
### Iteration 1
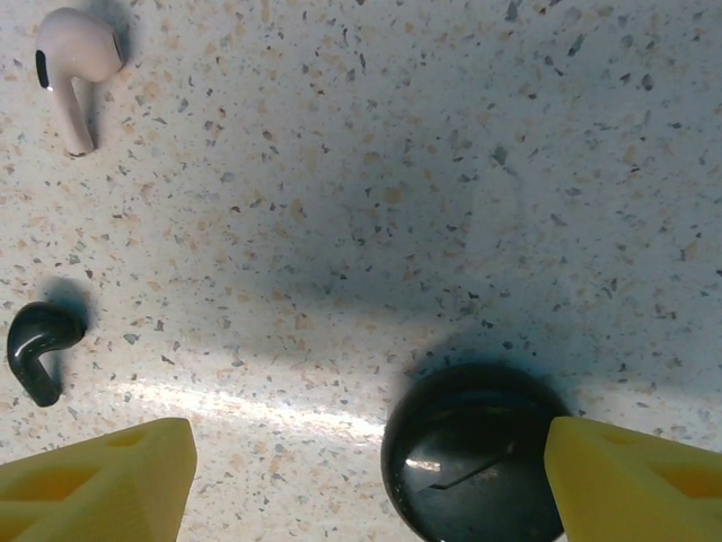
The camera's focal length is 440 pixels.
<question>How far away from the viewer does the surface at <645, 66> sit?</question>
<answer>3.8 in</answer>
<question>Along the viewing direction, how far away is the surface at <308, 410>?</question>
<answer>4.8 in</answer>
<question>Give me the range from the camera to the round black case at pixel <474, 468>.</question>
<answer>4.0 in</answer>
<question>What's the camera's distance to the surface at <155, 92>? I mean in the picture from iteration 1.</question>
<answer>4.3 in</answer>

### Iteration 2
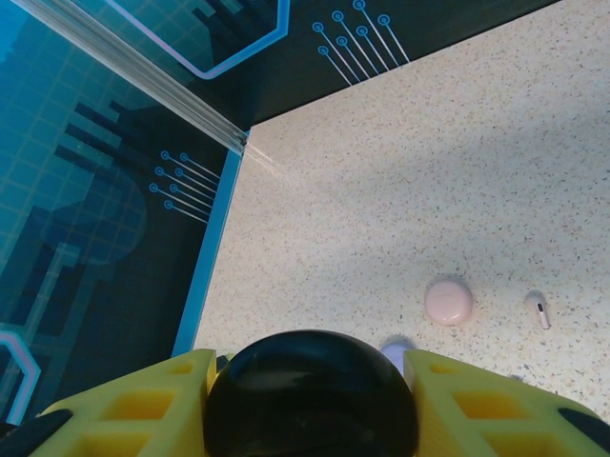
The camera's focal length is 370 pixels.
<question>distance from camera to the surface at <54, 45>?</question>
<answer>24.1 in</answer>
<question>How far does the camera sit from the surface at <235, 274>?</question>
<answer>26.2 in</answer>
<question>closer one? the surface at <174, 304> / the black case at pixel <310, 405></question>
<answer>The black case at pixel <310, 405></answer>
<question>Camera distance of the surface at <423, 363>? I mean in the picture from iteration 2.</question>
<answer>3.2 in</answer>
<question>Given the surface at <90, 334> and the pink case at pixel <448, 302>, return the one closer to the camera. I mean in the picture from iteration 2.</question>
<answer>The pink case at pixel <448, 302></answer>
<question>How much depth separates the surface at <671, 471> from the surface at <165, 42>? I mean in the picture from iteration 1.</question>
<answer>1.5 in</answer>
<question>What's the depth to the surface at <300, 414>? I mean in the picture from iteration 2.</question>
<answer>2.8 in</answer>
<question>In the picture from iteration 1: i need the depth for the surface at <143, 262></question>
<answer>4.7 in</answer>
